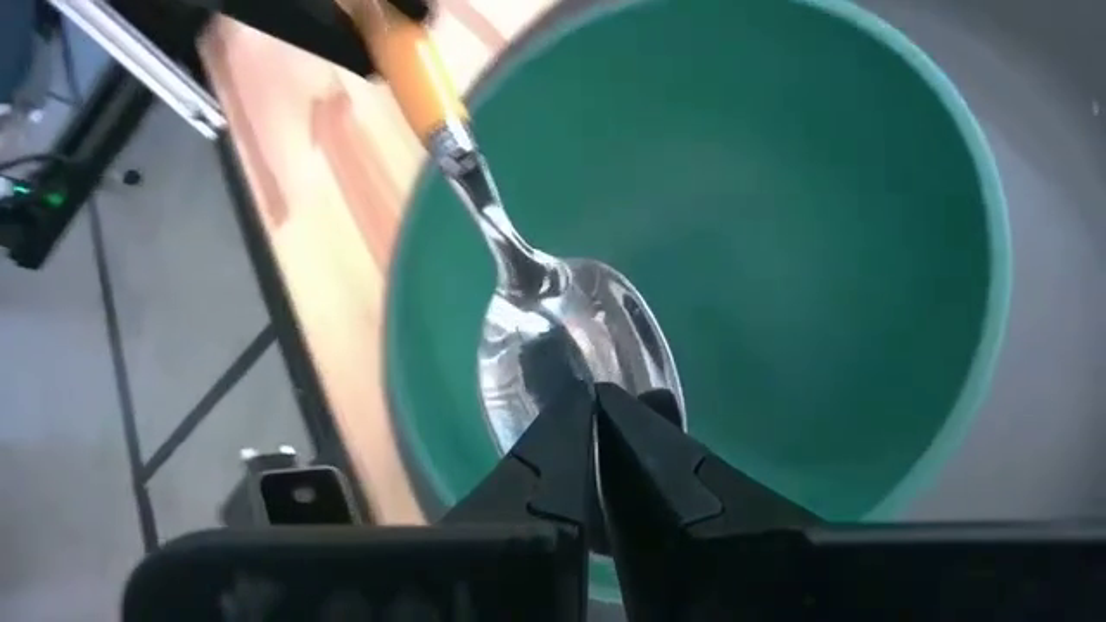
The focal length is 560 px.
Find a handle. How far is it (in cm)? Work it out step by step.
Location: (401, 45)
Opposite edges: (384, 77), (437, 46)
Apparent size = √((437 − 384)² + (77 − 46)²) = 61 px
True size ≈ 1.4 cm
Distance from the camera = focal length × true size ÷ apparent size = 560 × 1.4 ÷ 61 = 12.9 cm
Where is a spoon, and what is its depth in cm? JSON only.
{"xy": [571, 322], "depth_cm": 11.8}
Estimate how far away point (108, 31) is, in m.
0.384
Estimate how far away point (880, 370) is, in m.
0.143
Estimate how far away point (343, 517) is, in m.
0.252
